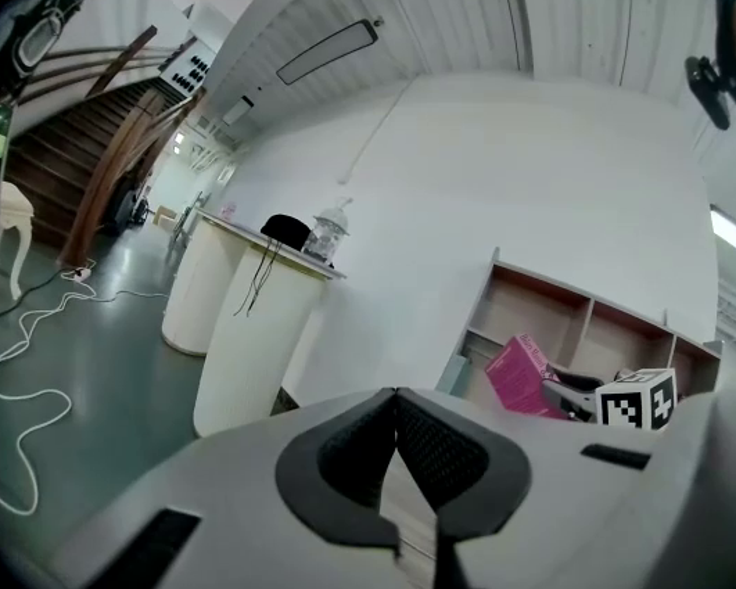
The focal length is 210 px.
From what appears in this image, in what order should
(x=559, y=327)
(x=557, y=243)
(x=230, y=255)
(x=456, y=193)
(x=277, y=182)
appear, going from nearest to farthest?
(x=559, y=327) → (x=557, y=243) → (x=456, y=193) → (x=230, y=255) → (x=277, y=182)

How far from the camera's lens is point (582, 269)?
0.493m

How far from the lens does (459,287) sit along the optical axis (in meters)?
0.717

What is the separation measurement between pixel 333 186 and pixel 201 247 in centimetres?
85.4

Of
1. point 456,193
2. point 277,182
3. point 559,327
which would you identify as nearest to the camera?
point 559,327

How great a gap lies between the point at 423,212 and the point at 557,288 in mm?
626

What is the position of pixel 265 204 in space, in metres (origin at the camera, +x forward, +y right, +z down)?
(1.765, -0.955, -0.816)

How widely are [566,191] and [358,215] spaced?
38.61 inches

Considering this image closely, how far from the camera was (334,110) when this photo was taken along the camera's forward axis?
173.4 centimetres

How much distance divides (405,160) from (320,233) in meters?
0.810

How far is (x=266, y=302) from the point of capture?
0.568 m

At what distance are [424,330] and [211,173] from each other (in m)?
5.359

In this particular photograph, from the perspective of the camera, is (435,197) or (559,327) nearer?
(559,327)

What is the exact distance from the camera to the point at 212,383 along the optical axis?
56.6cm

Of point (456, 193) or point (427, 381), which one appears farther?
point (456, 193)

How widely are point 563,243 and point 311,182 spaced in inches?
62.41

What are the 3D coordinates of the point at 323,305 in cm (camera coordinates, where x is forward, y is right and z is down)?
(104.1, -22.1, 5.5)

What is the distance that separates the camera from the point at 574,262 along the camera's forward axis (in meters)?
0.513

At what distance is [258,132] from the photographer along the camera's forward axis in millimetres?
3145

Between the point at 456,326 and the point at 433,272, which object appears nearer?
the point at 456,326

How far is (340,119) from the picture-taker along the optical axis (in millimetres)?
1580

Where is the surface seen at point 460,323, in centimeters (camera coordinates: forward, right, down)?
(68.4, 32.3, 10.4)

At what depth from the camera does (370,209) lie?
41.27 inches
